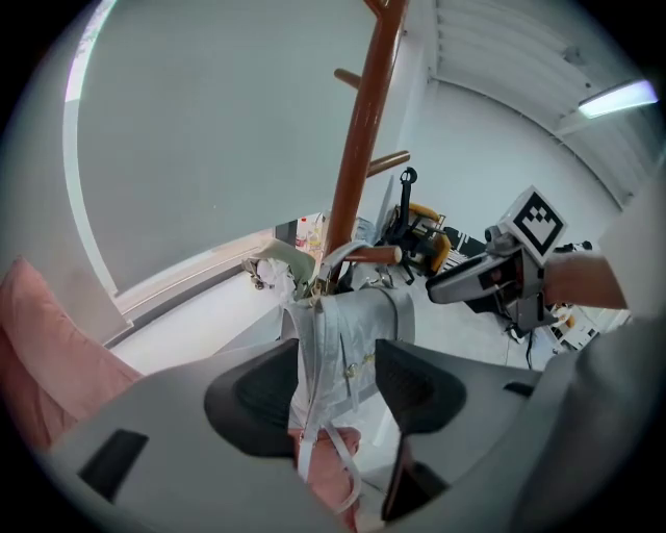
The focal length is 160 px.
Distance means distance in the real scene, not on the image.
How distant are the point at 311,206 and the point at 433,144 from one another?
2.129 metres

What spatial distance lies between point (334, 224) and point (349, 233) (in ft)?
0.073

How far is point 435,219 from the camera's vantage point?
183.8 centimetres

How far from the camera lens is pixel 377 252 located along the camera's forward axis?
0.511 ft

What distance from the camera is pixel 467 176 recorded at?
1613mm

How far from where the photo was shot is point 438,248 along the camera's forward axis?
1701 mm

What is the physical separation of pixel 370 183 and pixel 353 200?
151.9cm

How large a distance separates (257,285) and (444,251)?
1895 mm

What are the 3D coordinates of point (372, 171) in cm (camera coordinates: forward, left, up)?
(17.5, -4.6, 11.7)

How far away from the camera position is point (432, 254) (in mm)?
1647

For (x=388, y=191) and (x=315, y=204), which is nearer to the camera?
(x=315, y=204)

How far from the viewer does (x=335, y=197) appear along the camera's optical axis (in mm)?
180

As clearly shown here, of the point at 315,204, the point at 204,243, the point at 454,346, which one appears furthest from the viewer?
the point at 454,346

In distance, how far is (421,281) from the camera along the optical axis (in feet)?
6.083

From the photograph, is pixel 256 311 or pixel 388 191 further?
pixel 388 191

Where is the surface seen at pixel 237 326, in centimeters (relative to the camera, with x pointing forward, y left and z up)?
(52.1, 37.0, -23.3)

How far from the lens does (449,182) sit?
5.755ft
